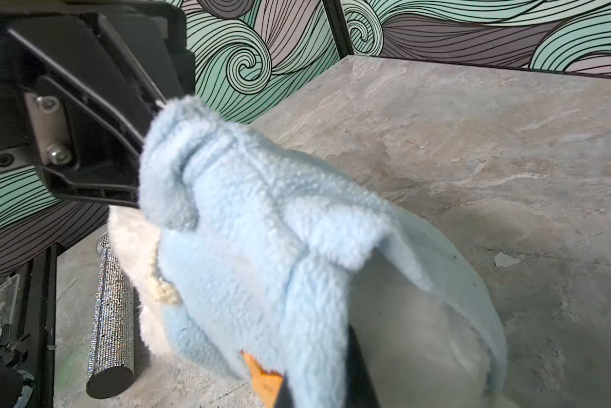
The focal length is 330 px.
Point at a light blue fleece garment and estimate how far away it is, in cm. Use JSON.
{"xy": [271, 226], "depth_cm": 7.6}
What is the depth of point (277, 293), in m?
0.072
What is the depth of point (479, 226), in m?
0.331
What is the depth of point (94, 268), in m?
0.498
